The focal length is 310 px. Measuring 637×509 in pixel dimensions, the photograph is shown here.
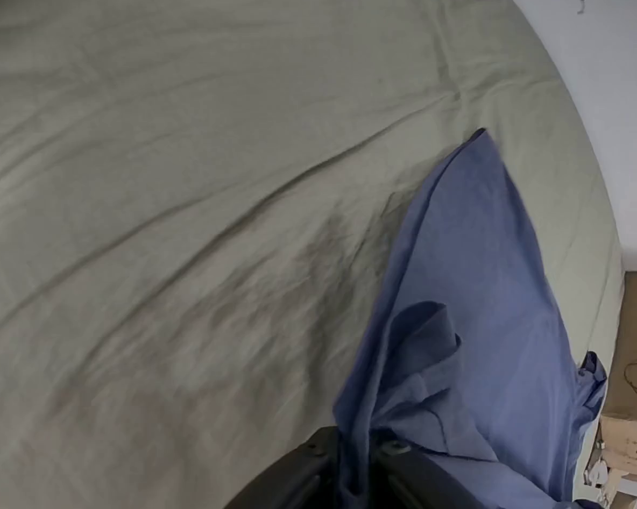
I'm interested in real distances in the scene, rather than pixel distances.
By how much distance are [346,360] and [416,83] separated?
0.812ft

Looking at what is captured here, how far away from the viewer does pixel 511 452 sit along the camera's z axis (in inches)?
9.97

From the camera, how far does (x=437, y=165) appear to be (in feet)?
0.80

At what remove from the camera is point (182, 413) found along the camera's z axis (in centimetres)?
13.7

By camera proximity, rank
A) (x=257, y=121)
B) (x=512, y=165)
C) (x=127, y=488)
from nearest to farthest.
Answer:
1. (x=127, y=488)
2. (x=257, y=121)
3. (x=512, y=165)

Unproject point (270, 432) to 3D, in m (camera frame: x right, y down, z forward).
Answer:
(-0.030, 0.102, 0.156)

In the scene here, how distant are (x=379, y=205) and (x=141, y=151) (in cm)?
15.4

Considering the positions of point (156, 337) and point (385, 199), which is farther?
point (385, 199)

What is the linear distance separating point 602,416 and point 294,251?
95.8 cm

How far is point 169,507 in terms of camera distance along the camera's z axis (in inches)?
4.74

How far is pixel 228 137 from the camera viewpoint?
6.67 inches

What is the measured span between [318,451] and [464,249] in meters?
0.21

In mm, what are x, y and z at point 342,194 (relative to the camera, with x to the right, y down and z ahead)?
(15, -39, 198)

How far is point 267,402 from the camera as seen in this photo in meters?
0.16

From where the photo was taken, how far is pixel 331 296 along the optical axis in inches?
7.30

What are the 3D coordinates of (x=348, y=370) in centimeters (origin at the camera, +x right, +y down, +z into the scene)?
(1.9, 7.3, 18.3)

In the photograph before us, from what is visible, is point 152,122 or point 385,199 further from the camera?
point 385,199

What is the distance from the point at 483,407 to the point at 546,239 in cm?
25.0

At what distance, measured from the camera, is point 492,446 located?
0.777 ft

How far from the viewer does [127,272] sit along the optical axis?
0.14 m

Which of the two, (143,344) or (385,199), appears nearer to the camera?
(143,344)

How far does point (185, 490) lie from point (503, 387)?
29.9 centimetres

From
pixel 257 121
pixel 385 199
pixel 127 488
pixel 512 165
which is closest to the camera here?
pixel 127 488
